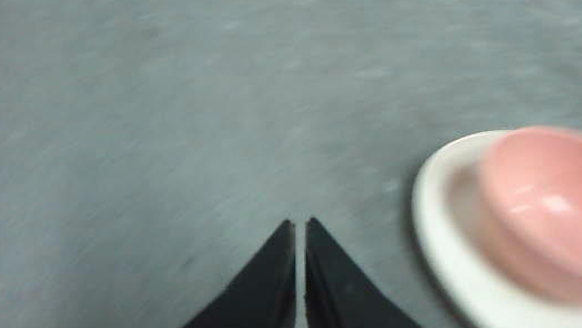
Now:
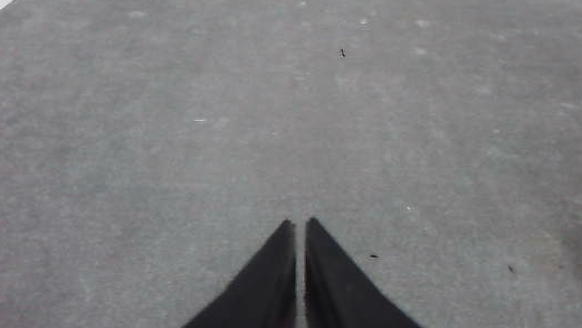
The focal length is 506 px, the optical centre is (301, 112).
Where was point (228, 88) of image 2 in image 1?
[21, 90]
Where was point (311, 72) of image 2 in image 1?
[117, 59]
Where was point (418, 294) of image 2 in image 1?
hidden
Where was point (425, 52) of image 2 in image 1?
[236, 24]
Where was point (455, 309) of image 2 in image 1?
hidden
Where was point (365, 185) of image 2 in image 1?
[180, 187]
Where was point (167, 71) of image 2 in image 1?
out of view
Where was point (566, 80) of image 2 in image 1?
[362, 46]
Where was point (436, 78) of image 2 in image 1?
[247, 56]
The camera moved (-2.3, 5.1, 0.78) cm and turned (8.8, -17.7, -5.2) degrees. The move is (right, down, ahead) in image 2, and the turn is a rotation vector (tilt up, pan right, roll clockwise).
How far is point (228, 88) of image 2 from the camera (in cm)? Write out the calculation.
Same point in image 1: (21, 90)
Lens distortion: small
With the camera's turn undone = (21, 90) rotated by (-8.8, 17.7, 5.2) degrees = (199, 151)
Parallax in y = 151 - 88 = 63 px
Pixels from centre = 151 - 112 = 39 px
Depth = (focal length · move down - pixels from centre · move ahead) / parallax = (506 · 5.1 - 39 · 0.78) / 63 = (2580.6 - 30.42) / 63 = 2550.18 / 63 = 40.5 cm
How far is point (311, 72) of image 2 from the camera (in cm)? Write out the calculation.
Same point in image 1: (117, 59)
Lens distortion: small
With the camera's turn undone = (117, 59) rotated by (-8.8, 17.7, 5.2) degrees = (283, 130)
Parallax in y = 130 - 72 = 58 px
Pixels from centre = 130 - 112 = 18 px
Depth = (focal length · move down - pixels from centre · move ahead) / parallax = (506 · 5.1 - 18 · 0.78) / 58 = (2580.6 - 14.04) / 58 = 2566.56 / 58 = 44.3 cm
